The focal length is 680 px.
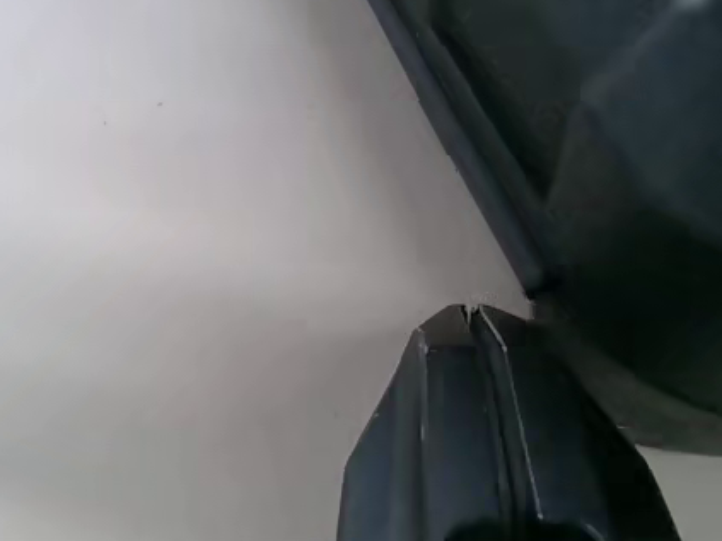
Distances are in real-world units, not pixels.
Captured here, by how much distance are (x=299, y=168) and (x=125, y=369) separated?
0.042m

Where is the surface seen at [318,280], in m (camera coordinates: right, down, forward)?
(-0.007, 0.002, 0.106)

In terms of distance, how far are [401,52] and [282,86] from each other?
24 millimetres

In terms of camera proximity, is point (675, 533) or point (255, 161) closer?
point (675, 533)

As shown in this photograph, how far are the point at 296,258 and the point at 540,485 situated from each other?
6.0cm

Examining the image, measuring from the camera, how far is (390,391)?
0.247 ft

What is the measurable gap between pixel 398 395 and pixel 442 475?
0.047ft

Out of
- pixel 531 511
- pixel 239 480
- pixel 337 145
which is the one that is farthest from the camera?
pixel 337 145

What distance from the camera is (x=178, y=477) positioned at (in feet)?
0.313

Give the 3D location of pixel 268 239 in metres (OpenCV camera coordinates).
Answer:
(-0.015, -0.005, 0.110)

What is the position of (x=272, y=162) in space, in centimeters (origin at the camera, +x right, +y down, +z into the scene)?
(-1.5, -1.8, 11.7)

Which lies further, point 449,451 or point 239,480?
point 239,480

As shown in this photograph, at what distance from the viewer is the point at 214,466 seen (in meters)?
0.095

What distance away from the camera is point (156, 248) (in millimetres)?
113

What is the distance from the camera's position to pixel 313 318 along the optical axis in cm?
10.4

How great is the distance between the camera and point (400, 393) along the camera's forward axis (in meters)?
0.073

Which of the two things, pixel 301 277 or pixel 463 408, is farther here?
pixel 301 277

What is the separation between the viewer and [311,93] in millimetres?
123

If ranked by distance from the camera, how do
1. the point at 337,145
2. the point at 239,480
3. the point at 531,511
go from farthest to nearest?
the point at 337,145 > the point at 239,480 > the point at 531,511

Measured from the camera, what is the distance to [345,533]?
6.3cm

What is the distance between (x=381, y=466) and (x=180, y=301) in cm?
5.4

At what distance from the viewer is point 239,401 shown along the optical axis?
0.099 m
